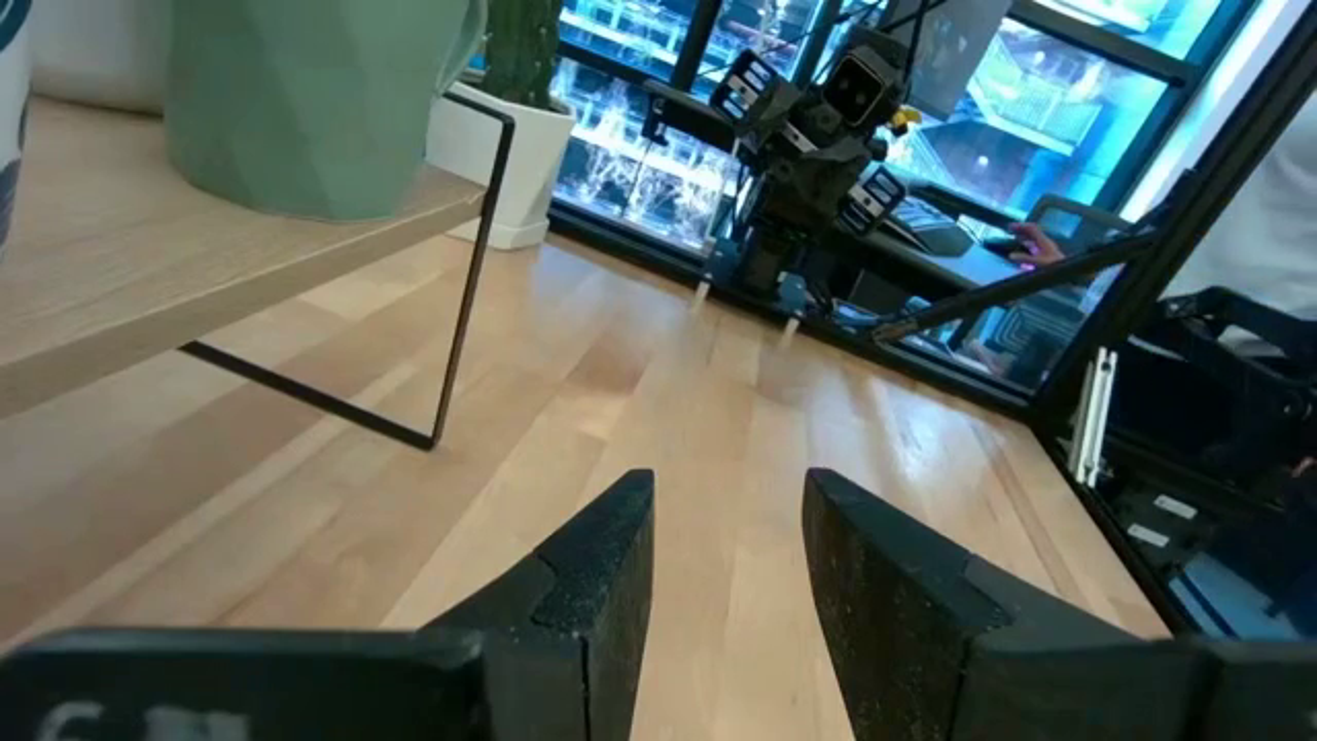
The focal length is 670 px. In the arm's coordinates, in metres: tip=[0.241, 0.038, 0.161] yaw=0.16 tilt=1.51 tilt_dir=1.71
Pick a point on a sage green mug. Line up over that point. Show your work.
Sage green mug: pixel (303, 75)
Going straight down, the gripper lands: below the image
Offset right in the image ≈ -0.128 m
Offset up in the image ≈ 0.112 m
Image right, in the arm's axes = (cos(yaw), sin(yaw)) = (cos(0.16), sin(0.16)) = (0.987, 0.159)
Image up, in the arm's axes = (-sin(yaw), cos(yaw)) = (-0.159, 0.987)
Move = offset right × image right + offset up × image up = -0.128 × (0.987, 0.159) + 0.112 × (-0.159, 0.987) = (-0.144, 0.090) m
Goal = tip + move = (0.241, 0.038) + (-0.144, 0.090) = (0.097, 0.128) m
Distance to move = √((-0.144)² + 0.090²) = 0.170 m
Lined up to begin with (within 0.02 m)? 0.170 ≥ 0.02, so no
